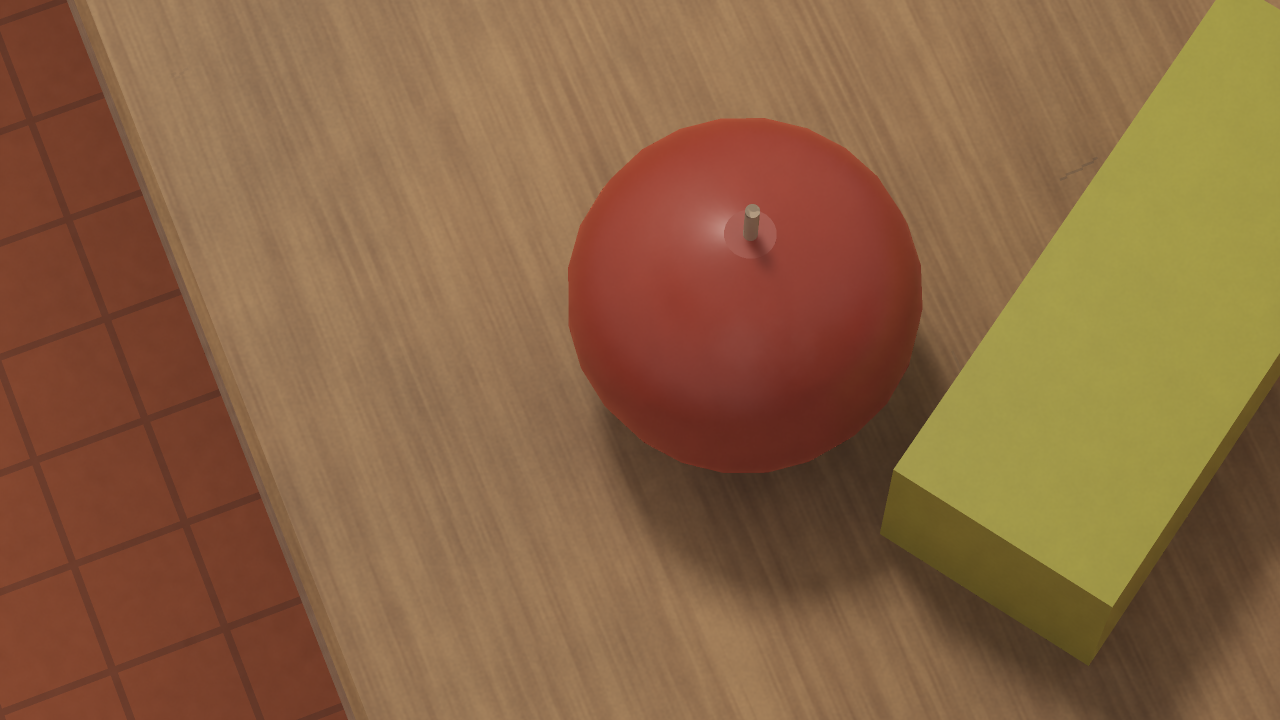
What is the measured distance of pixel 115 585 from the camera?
1.57 meters

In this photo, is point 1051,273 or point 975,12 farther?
point 975,12

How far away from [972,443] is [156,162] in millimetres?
163

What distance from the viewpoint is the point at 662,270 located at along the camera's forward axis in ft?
2.31

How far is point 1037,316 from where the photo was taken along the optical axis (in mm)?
721

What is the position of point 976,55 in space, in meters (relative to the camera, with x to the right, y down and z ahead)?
(0.062, -0.056, 0.777)

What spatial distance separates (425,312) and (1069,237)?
11.8cm

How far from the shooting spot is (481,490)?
2.449 feet

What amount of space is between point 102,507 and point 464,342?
0.84 meters

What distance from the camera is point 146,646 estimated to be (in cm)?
156.0

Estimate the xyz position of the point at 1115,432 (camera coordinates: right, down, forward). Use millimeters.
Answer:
(81, 12, 714)

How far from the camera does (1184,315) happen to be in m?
0.72

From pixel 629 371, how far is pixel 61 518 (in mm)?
895

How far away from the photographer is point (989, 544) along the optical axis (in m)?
0.71

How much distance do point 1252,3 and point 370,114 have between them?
0.530ft

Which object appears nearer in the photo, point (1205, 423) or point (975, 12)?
point (1205, 423)

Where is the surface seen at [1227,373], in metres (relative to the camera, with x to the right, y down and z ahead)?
(0.101, 0.002, 0.718)

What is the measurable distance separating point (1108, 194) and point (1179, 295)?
0.02 metres

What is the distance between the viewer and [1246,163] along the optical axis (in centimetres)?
73.2

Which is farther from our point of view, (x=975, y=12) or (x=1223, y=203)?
(x=975, y=12)

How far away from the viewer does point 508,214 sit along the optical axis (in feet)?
2.51
